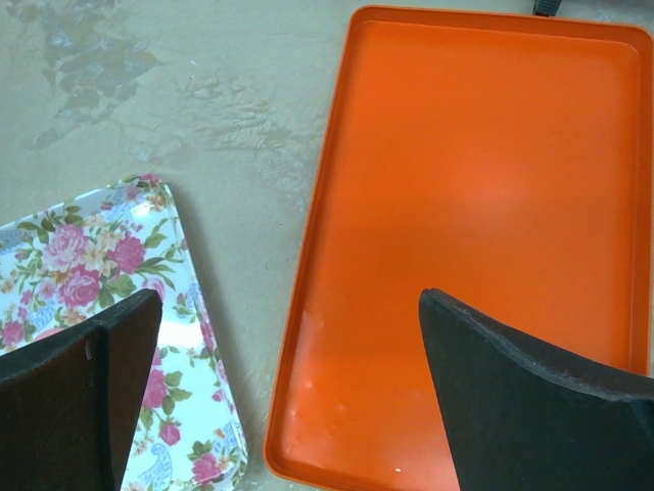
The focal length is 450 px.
Where along the depth axis is pixel (117, 127), counting from the camera? Tell me briefly.
Close to 325 millimeters.

Length of the straight line joining pixel (154, 253) and pixel (302, 67)? Tell me briefly.
Just about 173 millimeters.

depth of pixel (292, 52)
Tell me briefly.
Around 333 millimeters.

From pixel (597, 215), how far is pixel (127, 150)? Tell me briefly.
They're about 323 millimeters apart.

distance camera pixel (154, 253)
Tell me briefly.
I'd estimate 294 millimeters.

